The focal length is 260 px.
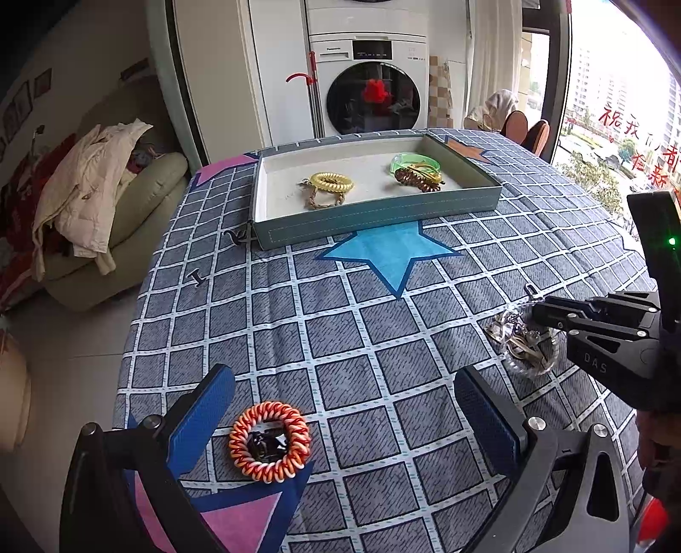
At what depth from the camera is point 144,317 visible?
0.709ft

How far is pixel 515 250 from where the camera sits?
238mm

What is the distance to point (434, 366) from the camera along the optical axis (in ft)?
0.554

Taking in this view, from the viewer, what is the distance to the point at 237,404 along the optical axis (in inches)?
6.37

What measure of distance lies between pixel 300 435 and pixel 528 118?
136.2 centimetres

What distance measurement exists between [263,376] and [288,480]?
7.5 cm

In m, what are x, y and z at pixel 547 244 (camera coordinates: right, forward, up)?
(0.243, 0.240, 0.056)

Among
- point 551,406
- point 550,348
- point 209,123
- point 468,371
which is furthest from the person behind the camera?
point 209,123

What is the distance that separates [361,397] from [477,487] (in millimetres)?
100

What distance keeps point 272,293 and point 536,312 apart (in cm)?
22.7

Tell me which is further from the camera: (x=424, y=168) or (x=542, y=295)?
(x=424, y=168)

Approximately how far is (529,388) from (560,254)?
0.605 ft

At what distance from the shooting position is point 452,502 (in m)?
0.108

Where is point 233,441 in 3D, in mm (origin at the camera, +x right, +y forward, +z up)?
(-67, 132, -92)

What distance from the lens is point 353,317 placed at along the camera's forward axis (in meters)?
0.202

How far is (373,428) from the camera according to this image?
0.146m

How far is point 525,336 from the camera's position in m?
0.172

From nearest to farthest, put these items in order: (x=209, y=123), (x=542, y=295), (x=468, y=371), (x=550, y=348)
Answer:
(x=468, y=371) → (x=550, y=348) → (x=542, y=295) → (x=209, y=123)

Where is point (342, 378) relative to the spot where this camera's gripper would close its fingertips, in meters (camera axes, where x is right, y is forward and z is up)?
(0.000, 0.039, -0.024)

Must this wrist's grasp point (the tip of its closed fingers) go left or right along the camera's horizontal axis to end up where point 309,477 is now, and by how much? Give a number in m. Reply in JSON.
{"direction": "left", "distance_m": 0.020}

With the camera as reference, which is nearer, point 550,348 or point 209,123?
point 550,348

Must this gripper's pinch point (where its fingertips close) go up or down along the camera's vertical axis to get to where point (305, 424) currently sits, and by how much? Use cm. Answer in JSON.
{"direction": "down", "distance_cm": 4.4}

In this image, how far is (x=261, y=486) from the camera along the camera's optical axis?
4.88 inches

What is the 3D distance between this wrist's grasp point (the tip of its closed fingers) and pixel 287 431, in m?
0.058

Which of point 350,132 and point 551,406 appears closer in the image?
point 551,406

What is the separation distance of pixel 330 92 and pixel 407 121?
0.441 meters

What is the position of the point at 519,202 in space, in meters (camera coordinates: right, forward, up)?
(0.253, 0.300, 0.127)
